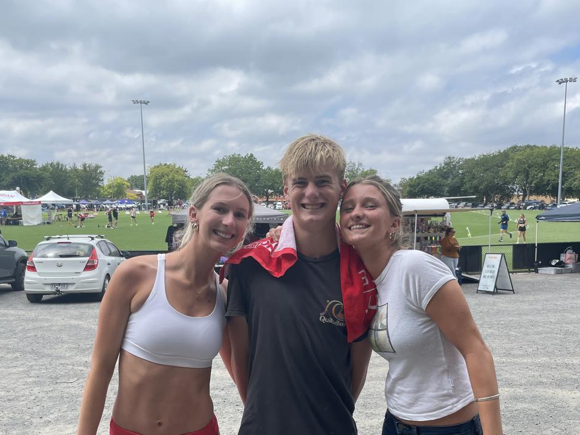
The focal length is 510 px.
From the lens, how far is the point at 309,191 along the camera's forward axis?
2.08m

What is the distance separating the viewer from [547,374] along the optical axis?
5.95m

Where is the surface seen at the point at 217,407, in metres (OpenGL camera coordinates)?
(-0.72, -1.90, -5.10)

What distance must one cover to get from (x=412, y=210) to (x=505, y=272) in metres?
2.86

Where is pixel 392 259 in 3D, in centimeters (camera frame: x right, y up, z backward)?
(42, -17, -206)

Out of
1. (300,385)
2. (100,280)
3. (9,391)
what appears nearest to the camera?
(300,385)

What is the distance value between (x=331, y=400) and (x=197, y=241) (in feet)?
2.80

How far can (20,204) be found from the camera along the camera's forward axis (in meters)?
45.8

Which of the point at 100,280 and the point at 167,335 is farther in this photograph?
the point at 100,280

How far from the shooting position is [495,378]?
1.95m

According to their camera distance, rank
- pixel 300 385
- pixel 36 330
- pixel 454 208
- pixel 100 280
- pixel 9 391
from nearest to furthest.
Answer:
1. pixel 300 385
2. pixel 9 391
3. pixel 36 330
4. pixel 100 280
5. pixel 454 208

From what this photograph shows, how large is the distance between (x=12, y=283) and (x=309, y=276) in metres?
13.9

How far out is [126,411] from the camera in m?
2.09

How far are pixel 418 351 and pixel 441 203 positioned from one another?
13067 millimetres

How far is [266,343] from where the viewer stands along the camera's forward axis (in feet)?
6.30

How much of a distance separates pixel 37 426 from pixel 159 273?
137 inches

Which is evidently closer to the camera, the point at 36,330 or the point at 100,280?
the point at 36,330

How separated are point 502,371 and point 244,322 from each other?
509 cm

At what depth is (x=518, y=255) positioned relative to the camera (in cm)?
1782

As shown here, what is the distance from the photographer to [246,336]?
2.08 m

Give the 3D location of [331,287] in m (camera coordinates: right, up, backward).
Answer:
(0.17, -0.28, -2.01)

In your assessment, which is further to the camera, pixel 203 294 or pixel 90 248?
pixel 90 248

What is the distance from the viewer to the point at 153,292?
2.08 m
